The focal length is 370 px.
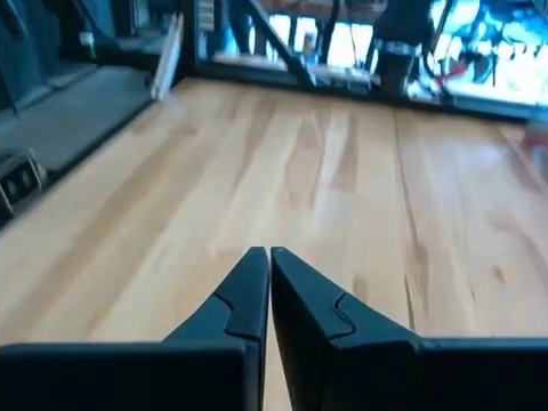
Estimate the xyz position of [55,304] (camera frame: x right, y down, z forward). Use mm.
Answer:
(-167, 75, 269)

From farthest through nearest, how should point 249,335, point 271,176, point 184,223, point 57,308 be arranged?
point 271,176
point 184,223
point 57,308
point 249,335

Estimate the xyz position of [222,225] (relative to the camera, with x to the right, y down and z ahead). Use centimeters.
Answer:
(-5.2, 2.0, 36.4)

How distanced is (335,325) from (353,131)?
20.84 inches

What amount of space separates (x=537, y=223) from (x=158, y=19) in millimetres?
669

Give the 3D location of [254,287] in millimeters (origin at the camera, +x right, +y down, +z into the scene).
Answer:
(-4, 17, 79)

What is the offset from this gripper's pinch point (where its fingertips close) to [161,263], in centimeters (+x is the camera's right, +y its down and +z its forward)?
(-9.8, 3.2, 20.6)

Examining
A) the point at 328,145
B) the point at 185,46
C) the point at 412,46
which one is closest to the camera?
the point at 328,145

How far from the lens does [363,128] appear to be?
57.8cm

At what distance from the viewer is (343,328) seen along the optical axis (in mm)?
64

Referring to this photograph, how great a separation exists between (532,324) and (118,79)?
0.677 metres

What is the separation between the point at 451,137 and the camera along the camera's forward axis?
58.3 centimetres

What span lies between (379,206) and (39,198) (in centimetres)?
35.7

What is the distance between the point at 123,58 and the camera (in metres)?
0.705

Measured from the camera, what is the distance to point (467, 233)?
39.6 cm

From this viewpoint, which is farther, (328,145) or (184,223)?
(328,145)

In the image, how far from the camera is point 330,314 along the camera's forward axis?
6.9cm

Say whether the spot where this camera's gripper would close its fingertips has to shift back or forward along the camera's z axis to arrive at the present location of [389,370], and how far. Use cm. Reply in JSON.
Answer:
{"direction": "back", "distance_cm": 6.4}

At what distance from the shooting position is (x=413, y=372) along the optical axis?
4.0cm

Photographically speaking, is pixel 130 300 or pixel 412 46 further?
pixel 412 46

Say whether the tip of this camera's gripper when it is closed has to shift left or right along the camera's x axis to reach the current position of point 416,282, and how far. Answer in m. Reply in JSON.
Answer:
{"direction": "right", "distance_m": 0.121}

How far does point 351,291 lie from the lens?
1.036 ft

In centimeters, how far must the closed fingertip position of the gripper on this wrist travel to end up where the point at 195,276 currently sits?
21.3

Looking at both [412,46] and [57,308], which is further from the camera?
[412,46]

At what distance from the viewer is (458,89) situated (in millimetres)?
685

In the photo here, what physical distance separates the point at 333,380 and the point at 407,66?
65.0 centimetres

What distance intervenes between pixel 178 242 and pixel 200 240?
2.0 cm
